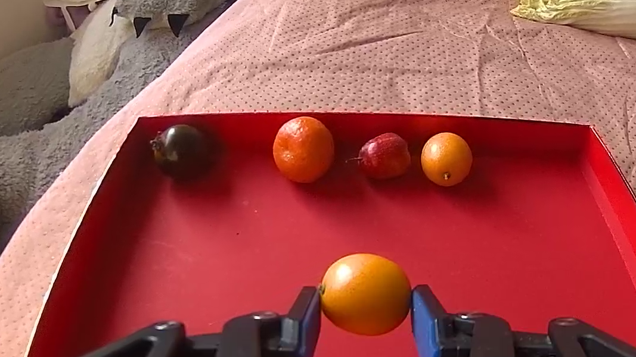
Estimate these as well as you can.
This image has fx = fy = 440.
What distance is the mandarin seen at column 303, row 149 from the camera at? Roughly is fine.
11 inches
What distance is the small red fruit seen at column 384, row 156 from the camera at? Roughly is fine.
11 inches
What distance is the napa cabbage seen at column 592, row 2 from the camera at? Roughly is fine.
17 inches
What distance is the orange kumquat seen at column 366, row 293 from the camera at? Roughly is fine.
6 inches
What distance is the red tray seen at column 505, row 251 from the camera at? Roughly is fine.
10 inches
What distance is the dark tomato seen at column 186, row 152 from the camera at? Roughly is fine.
11 inches
